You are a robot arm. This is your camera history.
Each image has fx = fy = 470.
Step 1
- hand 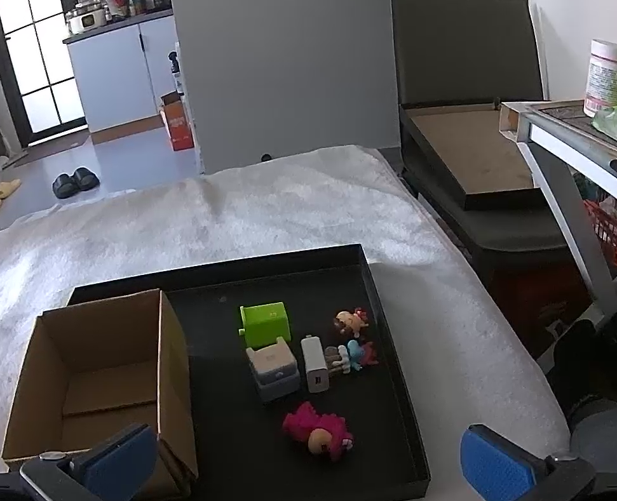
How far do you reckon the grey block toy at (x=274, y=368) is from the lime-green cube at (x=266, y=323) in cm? Approximately 5.8 cm.
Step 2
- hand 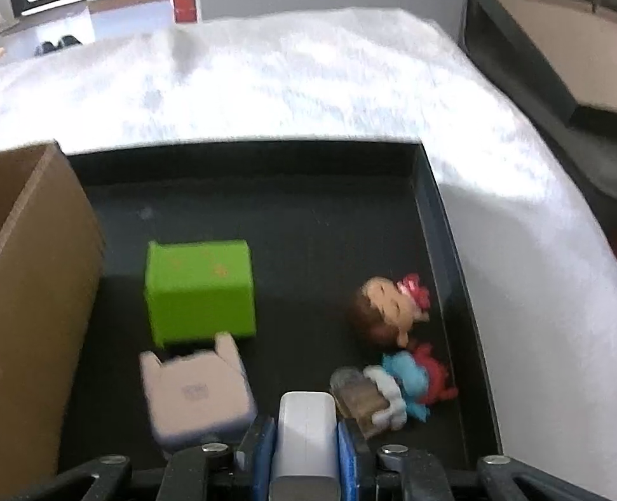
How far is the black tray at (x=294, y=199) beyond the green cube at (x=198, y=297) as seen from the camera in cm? Approximately 10.0 cm.
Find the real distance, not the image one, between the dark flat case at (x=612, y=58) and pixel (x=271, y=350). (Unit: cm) Approximately 60.5 cm.
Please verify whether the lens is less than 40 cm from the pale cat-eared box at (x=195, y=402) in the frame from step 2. Yes.
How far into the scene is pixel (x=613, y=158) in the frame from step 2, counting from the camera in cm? Approximately 37.8 cm.
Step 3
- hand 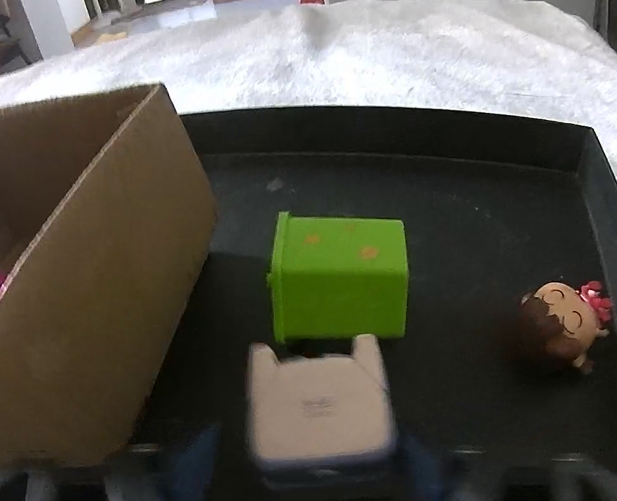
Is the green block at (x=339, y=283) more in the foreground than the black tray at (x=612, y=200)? Yes.
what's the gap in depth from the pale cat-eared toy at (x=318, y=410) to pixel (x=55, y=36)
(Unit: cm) Approximately 136.3 cm.
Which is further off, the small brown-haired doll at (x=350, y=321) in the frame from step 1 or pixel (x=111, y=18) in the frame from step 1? Pixel (x=111, y=18) in the frame from step 1.
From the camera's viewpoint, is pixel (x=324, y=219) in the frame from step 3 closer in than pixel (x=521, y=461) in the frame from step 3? No.
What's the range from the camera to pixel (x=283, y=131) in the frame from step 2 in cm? Approximately 36.1 cm.
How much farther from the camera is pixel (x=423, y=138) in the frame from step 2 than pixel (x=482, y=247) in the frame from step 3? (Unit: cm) 14.7 cm.
